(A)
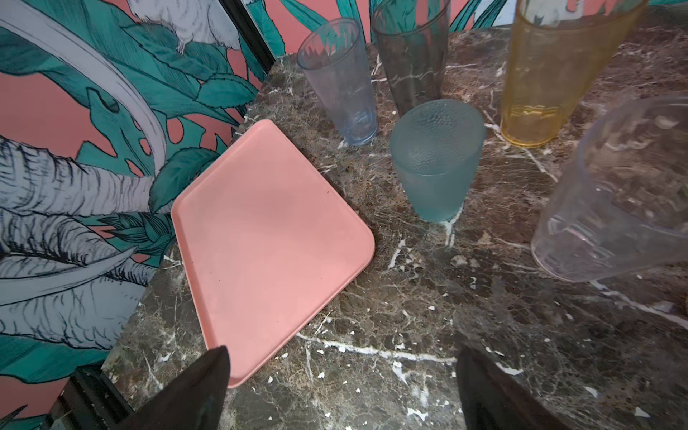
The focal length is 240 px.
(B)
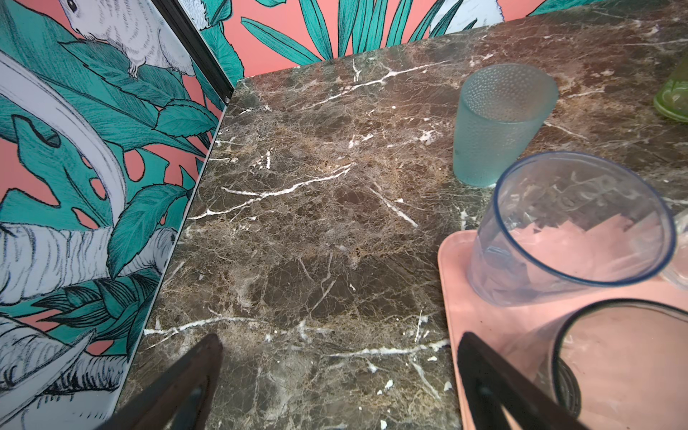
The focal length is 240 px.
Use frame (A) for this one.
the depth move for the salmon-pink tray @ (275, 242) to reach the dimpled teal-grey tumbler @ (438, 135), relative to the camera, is closer
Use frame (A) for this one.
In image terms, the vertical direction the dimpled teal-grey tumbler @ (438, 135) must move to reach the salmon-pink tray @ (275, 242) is down.
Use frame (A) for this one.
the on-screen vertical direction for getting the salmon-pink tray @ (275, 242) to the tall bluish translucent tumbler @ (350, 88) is up
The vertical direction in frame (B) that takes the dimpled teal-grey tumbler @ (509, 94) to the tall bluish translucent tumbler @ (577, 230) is down.
